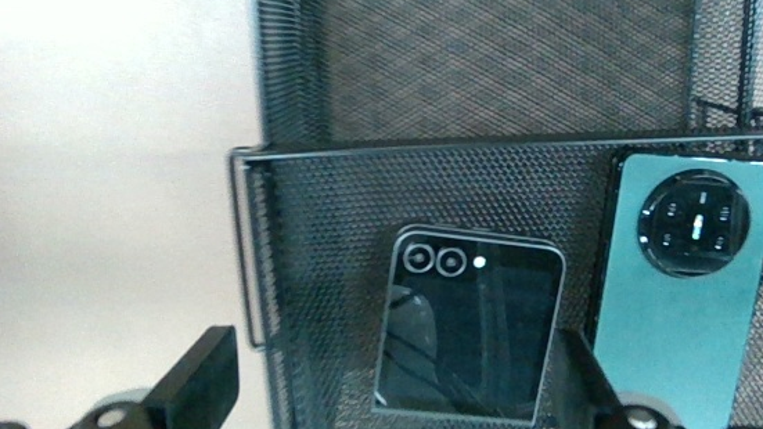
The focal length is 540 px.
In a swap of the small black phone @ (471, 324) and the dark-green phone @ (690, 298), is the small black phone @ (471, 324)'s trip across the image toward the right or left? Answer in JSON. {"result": "right"}
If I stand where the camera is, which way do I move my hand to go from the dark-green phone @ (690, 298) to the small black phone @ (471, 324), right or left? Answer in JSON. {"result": "left"}
